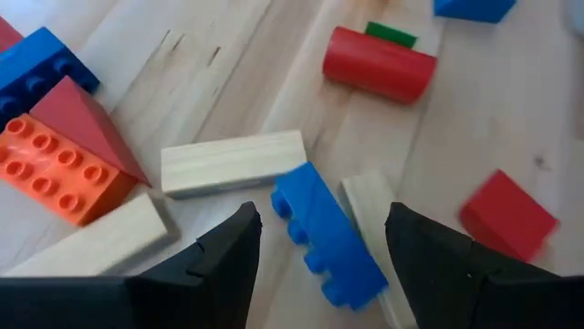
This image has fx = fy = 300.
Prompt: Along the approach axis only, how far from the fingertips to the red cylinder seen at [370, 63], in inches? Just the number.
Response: 3.3

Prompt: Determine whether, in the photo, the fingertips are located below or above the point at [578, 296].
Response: above

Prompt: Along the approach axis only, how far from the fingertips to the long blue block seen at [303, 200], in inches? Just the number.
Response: 0.9

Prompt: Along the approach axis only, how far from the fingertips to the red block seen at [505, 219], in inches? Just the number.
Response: 1.3

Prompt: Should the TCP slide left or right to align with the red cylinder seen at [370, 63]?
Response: right

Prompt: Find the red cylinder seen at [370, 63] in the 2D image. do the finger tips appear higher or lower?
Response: lower

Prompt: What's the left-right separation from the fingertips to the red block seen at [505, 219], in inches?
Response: right 3.8

